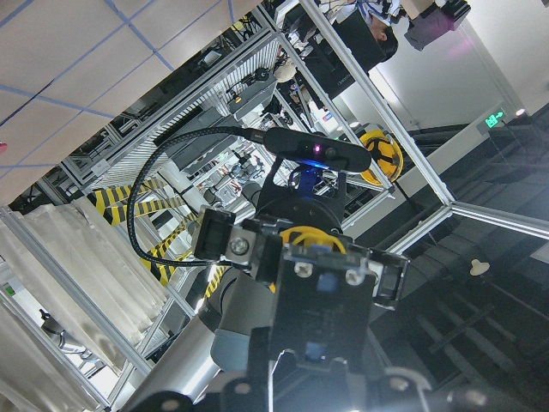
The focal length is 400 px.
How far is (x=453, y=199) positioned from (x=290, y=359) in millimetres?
1178

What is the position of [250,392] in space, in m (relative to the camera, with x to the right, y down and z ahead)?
(-0.008, 0.053, 0.114)

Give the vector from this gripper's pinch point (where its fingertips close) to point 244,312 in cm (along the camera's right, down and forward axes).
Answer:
(-4.6, 5.1, 25.3)

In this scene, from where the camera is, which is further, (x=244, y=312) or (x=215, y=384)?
(x=244, y=312)

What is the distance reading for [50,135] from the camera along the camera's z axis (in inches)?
40.84

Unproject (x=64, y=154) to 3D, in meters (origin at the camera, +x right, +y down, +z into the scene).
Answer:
(-0.666, -0.168, 1.248)

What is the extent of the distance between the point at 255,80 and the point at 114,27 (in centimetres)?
164.4

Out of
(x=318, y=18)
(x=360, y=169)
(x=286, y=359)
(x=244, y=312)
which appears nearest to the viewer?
(x=286, y=359)

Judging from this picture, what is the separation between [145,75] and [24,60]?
49.0cm

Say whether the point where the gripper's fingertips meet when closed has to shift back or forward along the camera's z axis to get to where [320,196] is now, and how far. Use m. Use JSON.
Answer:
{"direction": "forward", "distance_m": 0.148}

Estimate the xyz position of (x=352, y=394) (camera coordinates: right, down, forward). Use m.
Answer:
(0.025, 0.060, 0.128)

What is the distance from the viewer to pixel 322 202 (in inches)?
11.80

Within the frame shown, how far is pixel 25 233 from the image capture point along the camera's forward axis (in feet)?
4.152

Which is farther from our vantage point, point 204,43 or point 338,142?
point 204,43

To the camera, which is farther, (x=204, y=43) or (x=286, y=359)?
(x=204, y=43)

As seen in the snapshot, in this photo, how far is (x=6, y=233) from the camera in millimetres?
2033

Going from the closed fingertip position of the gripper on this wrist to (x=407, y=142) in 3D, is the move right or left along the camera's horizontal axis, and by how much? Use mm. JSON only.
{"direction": "right", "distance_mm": 387}

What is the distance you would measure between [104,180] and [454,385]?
2073 mm

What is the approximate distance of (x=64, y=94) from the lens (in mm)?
894

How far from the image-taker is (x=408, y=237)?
1233mm

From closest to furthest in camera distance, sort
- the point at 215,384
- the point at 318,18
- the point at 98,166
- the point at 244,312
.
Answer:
the point at 215,384 → the point at 244,312 → the point at 318,18 → the point at 98,166

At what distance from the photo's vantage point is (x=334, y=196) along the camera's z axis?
31.5cm

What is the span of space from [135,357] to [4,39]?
41.82 inches

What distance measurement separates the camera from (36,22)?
2.010 feet

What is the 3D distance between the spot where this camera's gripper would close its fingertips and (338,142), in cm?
18.8

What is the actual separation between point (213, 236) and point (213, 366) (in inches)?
14.30

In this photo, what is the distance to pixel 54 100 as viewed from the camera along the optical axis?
0.885 m
